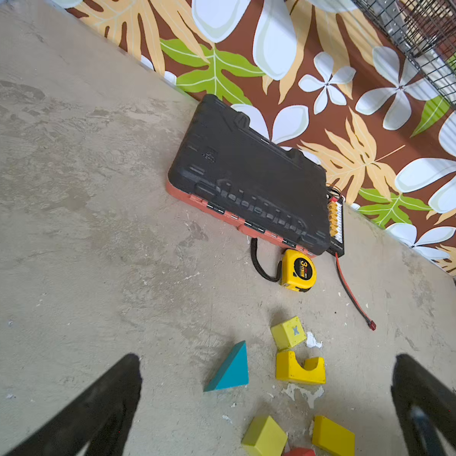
required lateral move for the yellow brick seen at 310,374: Right.
gripper advance to level with the yellow cube seen at 289,334: 17 cm.
the yellow cube seen at 289,334 lateral offset from jaws: Right 3 cm.
approach-axis distance from fingertips to the yellow brick seen at 310,374: 14 cm.
the yellow brick seen at 310,374 vertical offset from gripper line, gripper frame: Down 21 cm.
